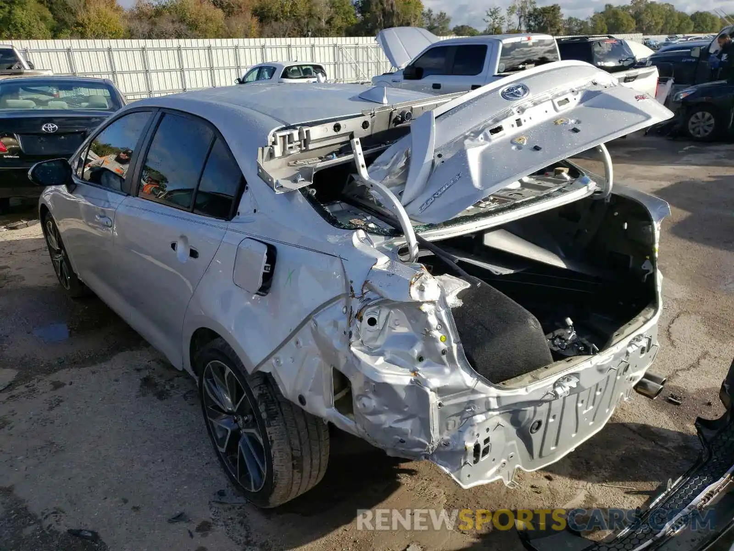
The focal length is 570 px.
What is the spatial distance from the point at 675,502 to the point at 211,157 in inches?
99.6

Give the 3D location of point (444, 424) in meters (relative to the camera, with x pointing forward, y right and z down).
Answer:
(1.98, 0.27, 0.51)

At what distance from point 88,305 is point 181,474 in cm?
260

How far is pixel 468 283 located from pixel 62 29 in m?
39.3

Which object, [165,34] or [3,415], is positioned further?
[165,34]

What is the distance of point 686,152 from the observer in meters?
10.5

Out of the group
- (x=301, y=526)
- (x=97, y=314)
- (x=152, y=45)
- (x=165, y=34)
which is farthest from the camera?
(x=165, y=34)

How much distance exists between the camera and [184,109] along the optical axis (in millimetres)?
3078

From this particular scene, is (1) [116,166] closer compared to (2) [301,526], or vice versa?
(2) [301,526]

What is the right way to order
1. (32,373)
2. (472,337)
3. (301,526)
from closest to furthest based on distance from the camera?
1. (472,337)
2. (301,526)
3. (32,373)

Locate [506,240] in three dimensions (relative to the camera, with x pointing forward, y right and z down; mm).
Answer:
(3363, 821, -206)

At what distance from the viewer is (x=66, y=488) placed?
287 centimetres

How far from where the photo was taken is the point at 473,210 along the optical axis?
103 inches

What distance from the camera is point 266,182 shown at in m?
2.45

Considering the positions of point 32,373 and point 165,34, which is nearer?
point 32,373

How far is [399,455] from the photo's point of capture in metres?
2.08

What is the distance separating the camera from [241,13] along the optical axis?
4125 centimetres

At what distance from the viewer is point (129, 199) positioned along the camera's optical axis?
11.1 ft

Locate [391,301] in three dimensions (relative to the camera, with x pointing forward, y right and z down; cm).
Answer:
(194, 8, 9)

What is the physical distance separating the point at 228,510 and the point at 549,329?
1892 millimetres

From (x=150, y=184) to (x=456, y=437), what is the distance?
223cm

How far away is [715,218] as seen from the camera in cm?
670

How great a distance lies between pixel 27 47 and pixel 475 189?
77.8ft
